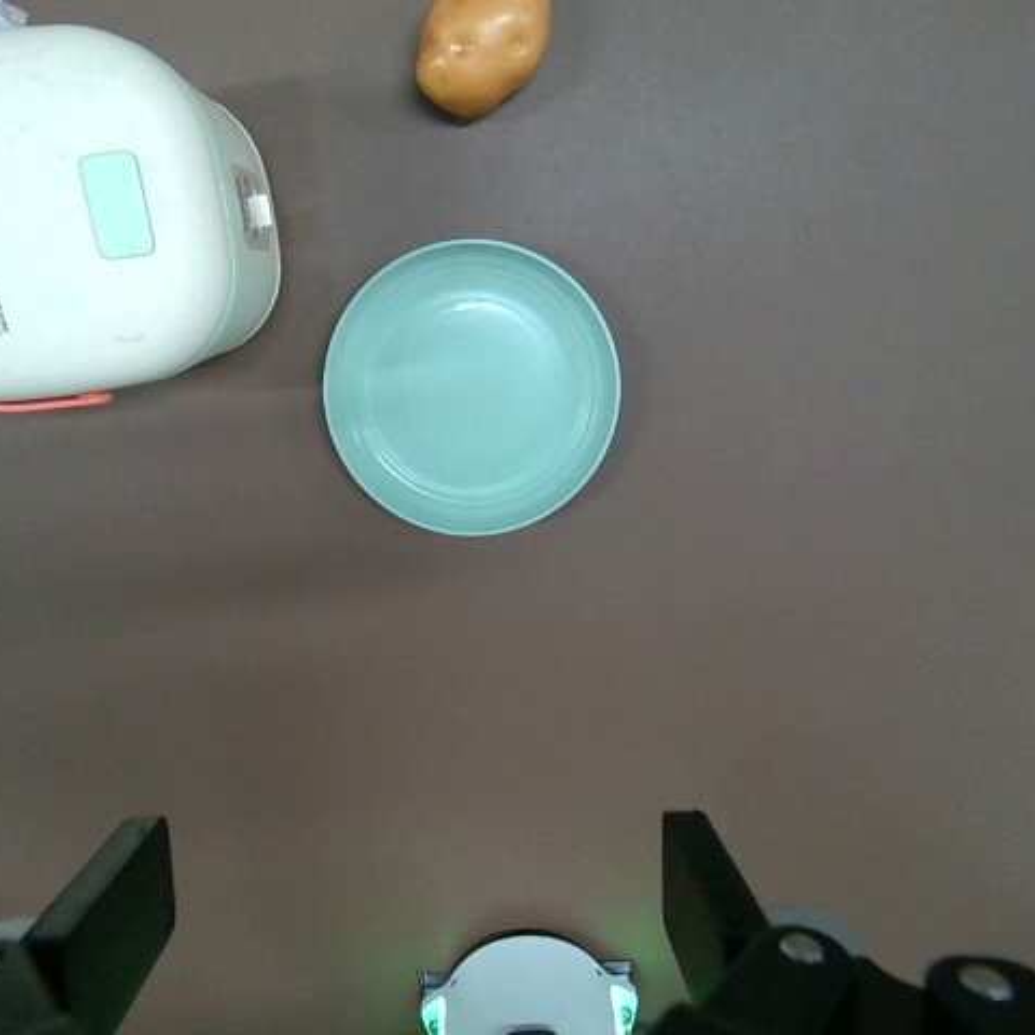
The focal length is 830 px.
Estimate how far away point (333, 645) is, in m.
0.634
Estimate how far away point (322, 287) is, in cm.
55.8
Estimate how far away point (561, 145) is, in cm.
53.0
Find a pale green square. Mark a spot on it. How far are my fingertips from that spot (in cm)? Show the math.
Where the fingertips would meet: at (425, 804), depth ≈ 15.5 cm
Pale green square: at (121, 205), depth ≈ 37.0 cm
Forward = object depth − fingertip depth = 37.0 − 15.5 = 21.5 cm
Right of the fingertips ≈ -15.0 cm
Down from the fingertips ≈ -19.4 cm
Total distance = √(forward² + right² + down²) = √(21.5² + (-15.0)² + (-19.4)²) = 32.6 cm
